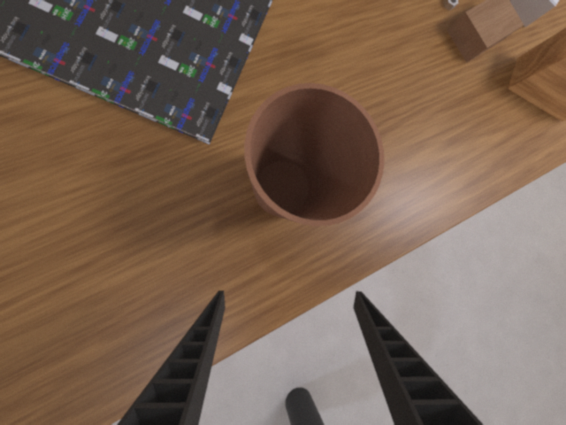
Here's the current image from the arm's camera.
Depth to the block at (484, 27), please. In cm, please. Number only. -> 27.1
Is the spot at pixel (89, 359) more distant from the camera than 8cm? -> Yep.
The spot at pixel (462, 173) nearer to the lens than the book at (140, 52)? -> Nope.
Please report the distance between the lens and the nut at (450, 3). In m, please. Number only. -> 0.288
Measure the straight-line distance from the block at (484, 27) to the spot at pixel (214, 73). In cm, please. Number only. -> 29.0
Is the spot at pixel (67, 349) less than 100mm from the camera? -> Nope.
